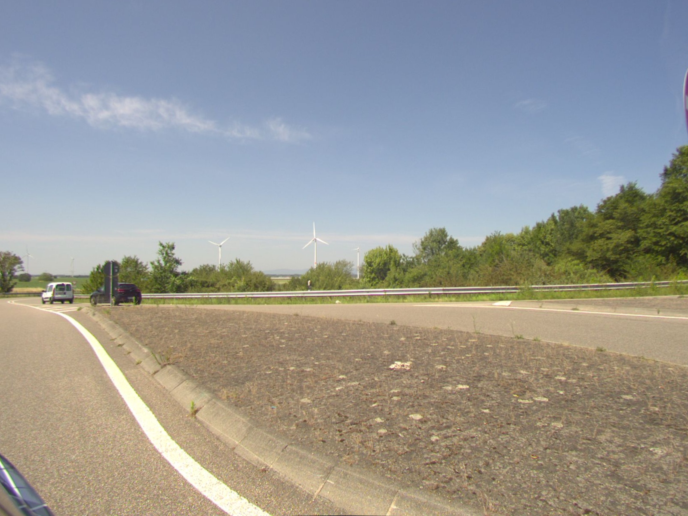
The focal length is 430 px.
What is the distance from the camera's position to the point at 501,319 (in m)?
10.9

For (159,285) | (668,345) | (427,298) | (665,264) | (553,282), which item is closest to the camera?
(668,345)

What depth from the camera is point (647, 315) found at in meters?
11.3

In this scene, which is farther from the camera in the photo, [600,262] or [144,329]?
[600,262]

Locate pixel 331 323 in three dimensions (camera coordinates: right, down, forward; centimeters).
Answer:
(-30, 145, 984)

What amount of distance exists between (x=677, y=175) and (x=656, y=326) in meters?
26.8

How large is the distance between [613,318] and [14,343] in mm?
13949

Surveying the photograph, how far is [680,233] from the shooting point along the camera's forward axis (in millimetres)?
27990

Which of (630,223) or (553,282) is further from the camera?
(630,223)

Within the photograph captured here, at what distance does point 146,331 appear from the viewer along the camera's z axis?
375 inches

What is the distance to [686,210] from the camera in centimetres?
2925

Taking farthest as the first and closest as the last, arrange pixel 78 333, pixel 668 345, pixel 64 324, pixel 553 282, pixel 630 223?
pixel 630 223, pixel 553 282, pixel 64 324, pixel 78 333, pixel 668 345

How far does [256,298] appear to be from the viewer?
26142 millimetres

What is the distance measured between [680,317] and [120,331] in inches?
532

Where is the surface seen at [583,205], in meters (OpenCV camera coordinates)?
(40.80, -8.69, 73.14)

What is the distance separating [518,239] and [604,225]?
49.0m

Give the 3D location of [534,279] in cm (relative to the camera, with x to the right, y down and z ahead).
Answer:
(1073, 119, 2415)

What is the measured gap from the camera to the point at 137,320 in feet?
38.8

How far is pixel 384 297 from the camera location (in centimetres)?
2480

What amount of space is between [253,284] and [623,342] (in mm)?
26825

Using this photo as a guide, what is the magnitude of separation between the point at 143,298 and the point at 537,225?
72.2 m

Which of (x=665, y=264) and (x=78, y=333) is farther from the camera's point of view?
(x=665, y=264)

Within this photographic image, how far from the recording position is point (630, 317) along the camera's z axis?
10.9 m
